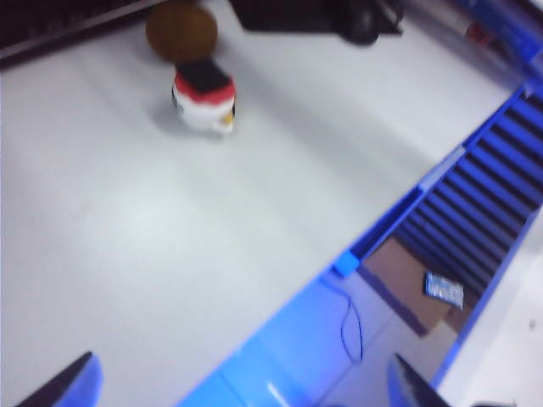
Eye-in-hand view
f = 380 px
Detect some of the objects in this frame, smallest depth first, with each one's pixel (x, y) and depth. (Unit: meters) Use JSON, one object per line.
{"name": "red and white toy", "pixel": [204, 96], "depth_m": 0.317}
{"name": "brown round object", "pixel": [178, 31], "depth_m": 0.376}
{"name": "blue metal rack", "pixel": [465, 226], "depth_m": 1.103}
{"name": "brown cardboard box", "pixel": [401, 275], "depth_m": 1.182}

